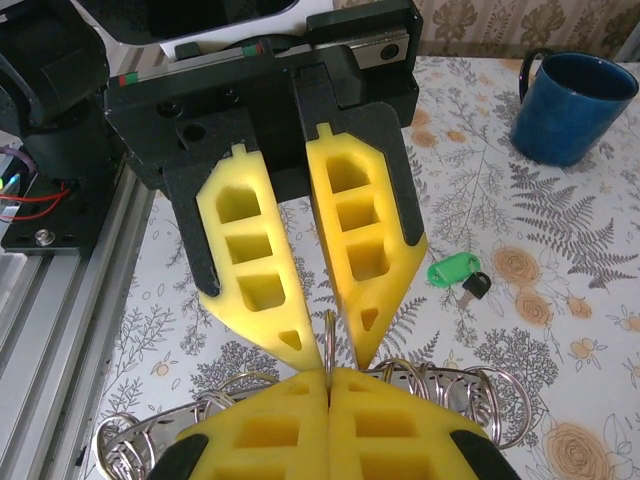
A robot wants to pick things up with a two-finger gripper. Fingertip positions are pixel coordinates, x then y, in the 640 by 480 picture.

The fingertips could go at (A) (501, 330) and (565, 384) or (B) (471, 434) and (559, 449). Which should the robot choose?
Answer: B

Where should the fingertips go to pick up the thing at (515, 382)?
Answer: [[484, 342], [544, 479]]

